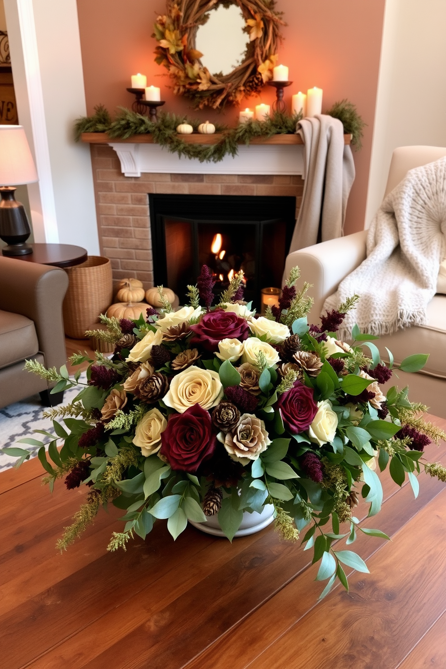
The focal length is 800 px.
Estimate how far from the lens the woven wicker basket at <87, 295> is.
4.48 meters.
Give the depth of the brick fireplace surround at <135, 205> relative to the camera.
4.83 meters.
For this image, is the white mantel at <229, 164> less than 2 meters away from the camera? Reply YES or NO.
NO.
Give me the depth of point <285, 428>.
2.25 meters.
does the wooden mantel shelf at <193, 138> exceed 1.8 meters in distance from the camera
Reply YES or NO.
YES.
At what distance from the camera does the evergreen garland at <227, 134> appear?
4.31 meters.
